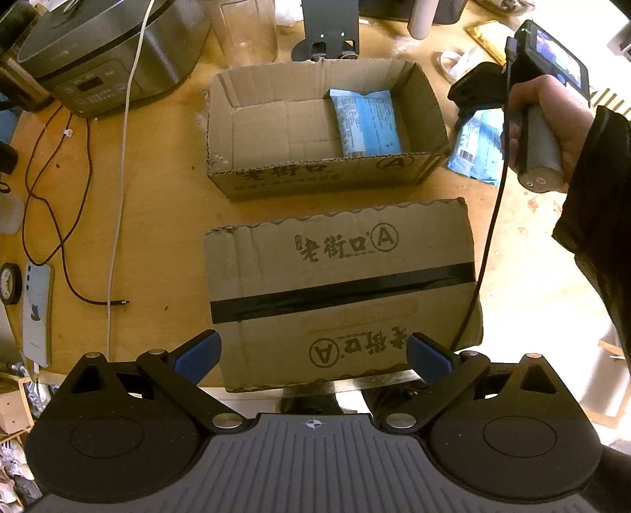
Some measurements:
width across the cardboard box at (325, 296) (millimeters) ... 128
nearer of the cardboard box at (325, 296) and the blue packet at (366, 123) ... cardboard box
